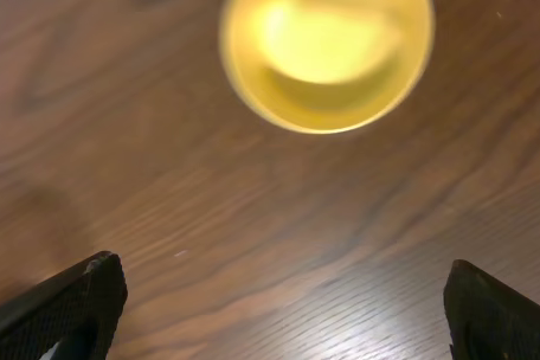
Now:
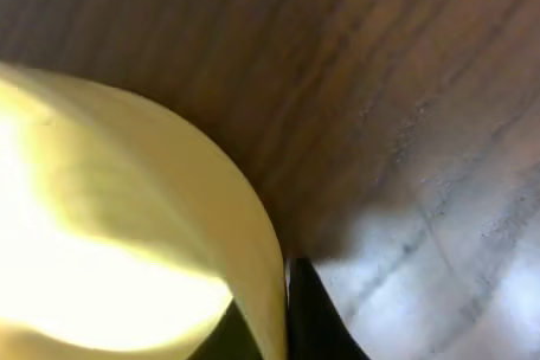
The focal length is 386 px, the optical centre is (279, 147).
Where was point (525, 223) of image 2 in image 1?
[506, 136]
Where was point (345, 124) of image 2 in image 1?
[449, 83]
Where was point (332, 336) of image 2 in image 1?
on the gripper
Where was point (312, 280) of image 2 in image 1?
on the gripper
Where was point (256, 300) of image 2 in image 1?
on the gripper
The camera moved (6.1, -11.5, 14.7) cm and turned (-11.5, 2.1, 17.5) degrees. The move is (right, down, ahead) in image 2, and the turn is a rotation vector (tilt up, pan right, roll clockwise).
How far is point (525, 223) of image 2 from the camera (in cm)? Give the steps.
In image 1: (506, 136)
Lens distortion: small
With the camera's turn undone = (506, 136) rotated by (11.5, -2.1, -17.5) degrees = (471, -9)
Shift in y = -9 - 223 = -232 px
Pixels from centre = -9 - 147 = -156 px
Depth = (focal length × move down - pixels from centre × move ahead) / shift = (386 × (-11.5) - (-156) × 14.7) / (-232) = (-4439 - (-2293.2)) / (-232) = -2145.8 / (-232) = 9.2 cm
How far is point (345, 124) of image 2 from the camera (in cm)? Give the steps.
In image 1: (449, 83)
Lens distortion: small
With the camera's turn undone = (449, 83) rotated by (11.5, -2.1, -17.5) degrees = (403, -48)
Shift in y = -48 - 124 = -172 px
Pixels from centre = -48 - 147 = -195 px
Depth = (focal length × move down - pixels from centre × move ahead) / shift = (386 × (-11.5) - (-195) × 14.7) / (-172) = (-4439 - (-2866.5)) / (-172) = -1572.5 / (-172) = 9.1 cm
